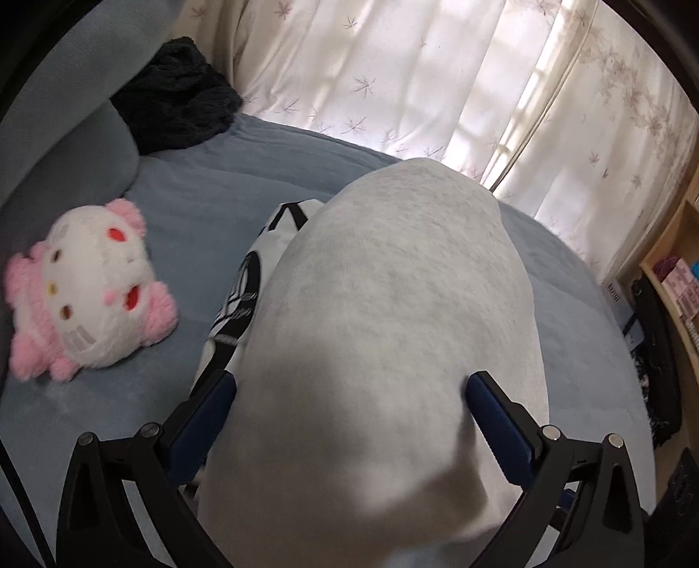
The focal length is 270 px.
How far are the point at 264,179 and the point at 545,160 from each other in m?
0.818

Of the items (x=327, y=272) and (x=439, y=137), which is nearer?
(x=327, y=272)

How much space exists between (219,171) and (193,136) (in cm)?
19.5

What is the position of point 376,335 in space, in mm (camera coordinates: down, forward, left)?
(18, 94, -9)

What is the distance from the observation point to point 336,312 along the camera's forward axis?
0.319ft

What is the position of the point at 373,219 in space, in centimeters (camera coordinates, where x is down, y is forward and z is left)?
(-3.0, 12.4, -1.1)

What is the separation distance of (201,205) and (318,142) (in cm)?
42.2

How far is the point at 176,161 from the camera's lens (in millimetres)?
434

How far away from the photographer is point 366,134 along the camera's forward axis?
27.16 inches

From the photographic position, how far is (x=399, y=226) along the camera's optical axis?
123 mm

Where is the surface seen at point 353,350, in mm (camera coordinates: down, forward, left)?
(22, 89, -1)

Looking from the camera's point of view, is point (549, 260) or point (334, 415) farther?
point (549, 260)

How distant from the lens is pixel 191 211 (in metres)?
0.345

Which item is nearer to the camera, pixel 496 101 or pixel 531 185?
pixel 496 101

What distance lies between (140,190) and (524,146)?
3.199 ft

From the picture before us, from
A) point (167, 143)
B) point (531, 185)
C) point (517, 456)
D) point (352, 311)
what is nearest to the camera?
point (517, 456)

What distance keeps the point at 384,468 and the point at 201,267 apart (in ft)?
0.969

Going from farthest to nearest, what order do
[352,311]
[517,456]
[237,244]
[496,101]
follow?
[496,101] > [237,244] > [352,311] > [517,456]

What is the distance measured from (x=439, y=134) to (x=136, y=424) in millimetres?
863

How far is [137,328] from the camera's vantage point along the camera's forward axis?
19.2cm

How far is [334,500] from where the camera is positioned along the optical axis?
0.065m

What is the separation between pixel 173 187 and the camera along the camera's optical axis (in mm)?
375

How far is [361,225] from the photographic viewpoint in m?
0.121
